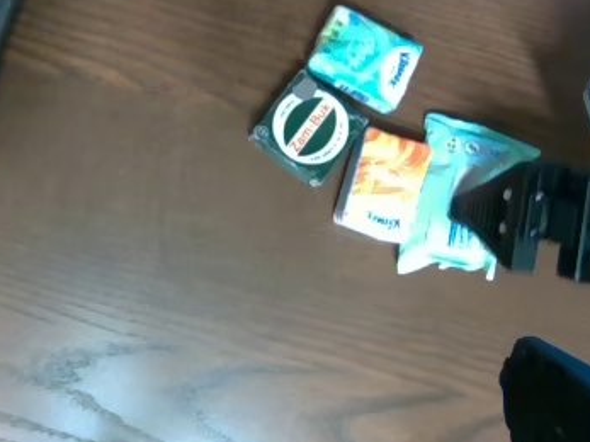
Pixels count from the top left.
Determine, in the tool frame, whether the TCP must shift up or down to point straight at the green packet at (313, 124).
down
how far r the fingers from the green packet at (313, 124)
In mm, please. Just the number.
319
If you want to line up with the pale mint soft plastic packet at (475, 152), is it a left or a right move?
right
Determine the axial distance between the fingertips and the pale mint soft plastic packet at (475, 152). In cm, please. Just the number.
30.6
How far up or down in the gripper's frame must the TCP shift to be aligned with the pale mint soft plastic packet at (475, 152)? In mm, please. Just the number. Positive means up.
-92
